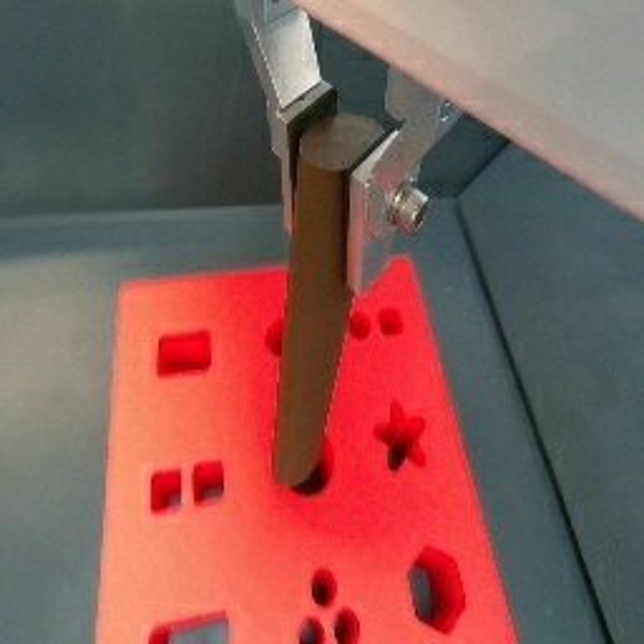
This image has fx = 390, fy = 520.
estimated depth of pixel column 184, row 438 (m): 0.25
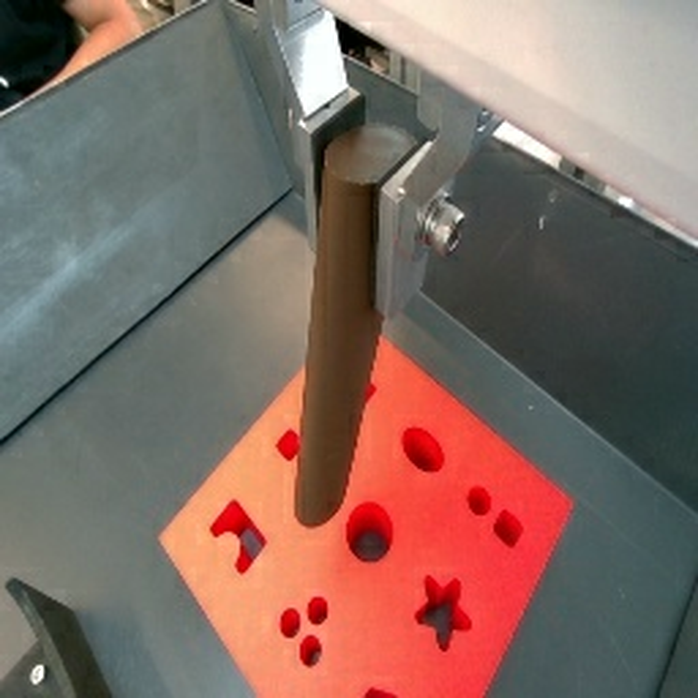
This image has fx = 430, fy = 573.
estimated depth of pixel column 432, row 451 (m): 0.36
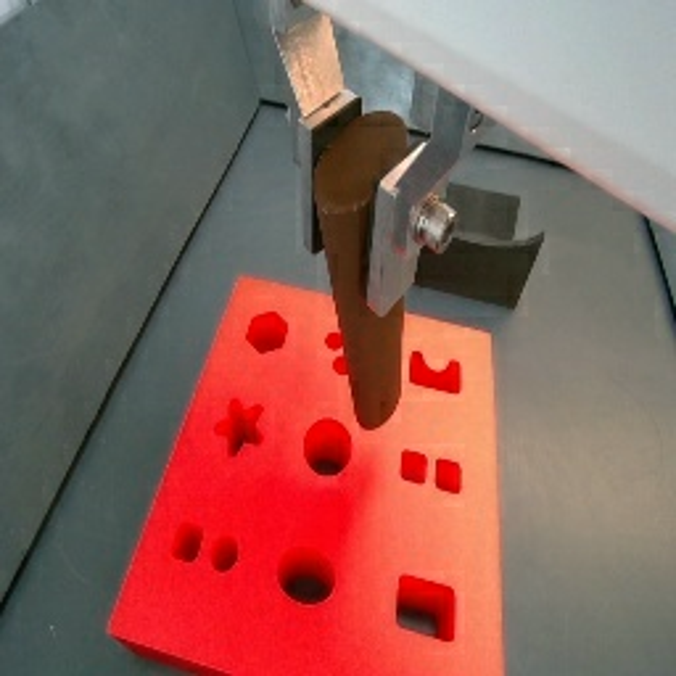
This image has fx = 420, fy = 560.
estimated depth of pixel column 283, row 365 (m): 0.33
